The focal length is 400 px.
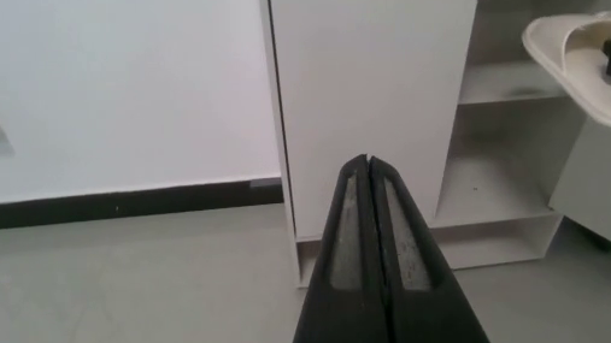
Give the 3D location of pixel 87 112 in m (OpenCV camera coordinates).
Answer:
(-0.350, -0.095, 0.659)

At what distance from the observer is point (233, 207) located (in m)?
0.769

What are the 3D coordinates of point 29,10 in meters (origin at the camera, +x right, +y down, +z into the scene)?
(-0.382, -0.224, 0.577)

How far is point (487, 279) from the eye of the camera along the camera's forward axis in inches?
25.07

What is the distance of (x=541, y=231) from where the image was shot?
0.639 m

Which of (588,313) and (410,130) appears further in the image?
(588,313)

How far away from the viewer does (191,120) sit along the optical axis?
67.9 cm

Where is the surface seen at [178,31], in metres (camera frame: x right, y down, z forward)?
(-0.187, -0.207, 0.602)

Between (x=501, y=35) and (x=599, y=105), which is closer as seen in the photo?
(x=599, y=105)

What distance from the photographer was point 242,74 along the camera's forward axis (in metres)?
0.641

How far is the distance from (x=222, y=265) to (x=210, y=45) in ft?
1.176

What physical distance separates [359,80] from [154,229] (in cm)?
50.9

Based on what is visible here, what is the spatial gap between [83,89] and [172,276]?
0.328 m

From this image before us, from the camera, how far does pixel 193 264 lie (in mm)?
683

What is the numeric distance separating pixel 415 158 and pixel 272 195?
34.5cm

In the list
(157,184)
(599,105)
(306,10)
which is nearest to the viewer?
(599,105)

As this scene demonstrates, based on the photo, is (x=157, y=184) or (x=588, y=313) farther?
(x=157, y=184)

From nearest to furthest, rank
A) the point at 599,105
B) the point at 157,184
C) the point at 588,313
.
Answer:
the point at 599,105 < the point at 588,313 < the point at 157,184

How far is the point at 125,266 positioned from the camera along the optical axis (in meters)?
0.688

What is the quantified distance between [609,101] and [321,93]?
26.4cm

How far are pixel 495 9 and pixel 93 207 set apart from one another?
77.5cm

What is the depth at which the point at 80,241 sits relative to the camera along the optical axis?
73.3 centimetres

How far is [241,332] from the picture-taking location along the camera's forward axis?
585 millimetres
